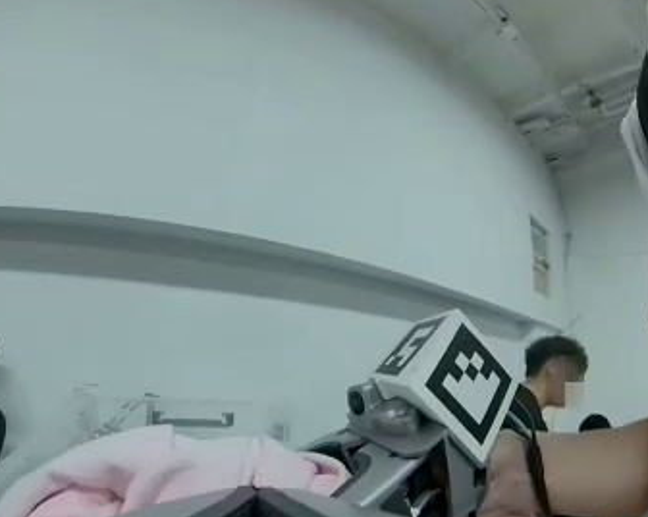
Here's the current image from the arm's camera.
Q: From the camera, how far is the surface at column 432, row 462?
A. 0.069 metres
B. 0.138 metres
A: B.
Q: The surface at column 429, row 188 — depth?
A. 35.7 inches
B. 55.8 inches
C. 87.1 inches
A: B.
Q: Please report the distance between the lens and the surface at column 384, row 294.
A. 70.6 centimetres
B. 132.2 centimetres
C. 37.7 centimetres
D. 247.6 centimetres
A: B.
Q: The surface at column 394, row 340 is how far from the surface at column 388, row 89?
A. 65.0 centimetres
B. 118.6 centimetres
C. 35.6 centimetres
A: B.
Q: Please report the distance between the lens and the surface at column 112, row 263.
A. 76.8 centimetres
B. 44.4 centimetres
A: A.
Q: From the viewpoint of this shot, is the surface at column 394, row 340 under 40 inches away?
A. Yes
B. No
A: B.
